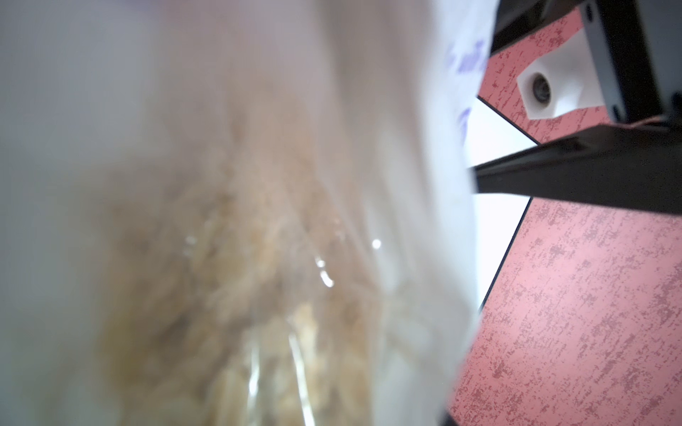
Q1. In terms of distance to the camera, which is greater: pixel (x=345, y=411) or pixel (x=607, y=273)?
A1. Pixel (x=607, y=273) sits farther back.

Q2. Are the camera and pixel (x=514, y=244) more than 200 mm apart? Answer yes or no.
A2. Yes

Q3. I'd like the distance from the camera to pixel (x=348, y=359). A rough figure will do.
A3. About 114 mm.

Q4. Any idea how far pixel (x=599, y=320) is from pixel (x=500, y=376)? A rough figure will do.
A4. roughly 217 mm

Q5. What's the distance from my viewpoint to pixel (x=599, y=320)? A rough figure will do.
A5. Roughly 471 mm.

Q6. depth of pixel (x=466, y=389)
A rough figure will do.
A6. Depth: 533 mm.

